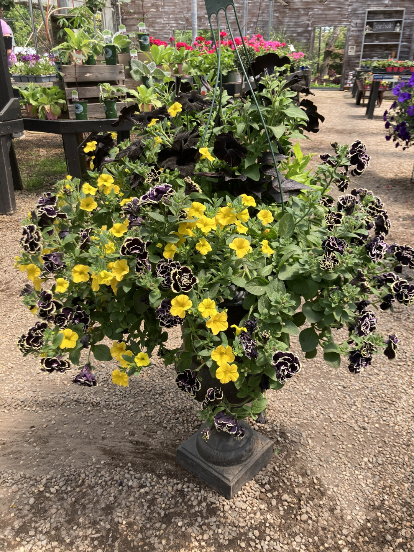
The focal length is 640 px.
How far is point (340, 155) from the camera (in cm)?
155.6
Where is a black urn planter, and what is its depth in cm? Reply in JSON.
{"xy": [222, 445], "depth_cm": 163.1}
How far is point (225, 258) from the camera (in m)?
1.417
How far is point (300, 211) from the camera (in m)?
1.488
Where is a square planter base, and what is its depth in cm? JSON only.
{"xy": [225, 473], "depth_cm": 161.8}
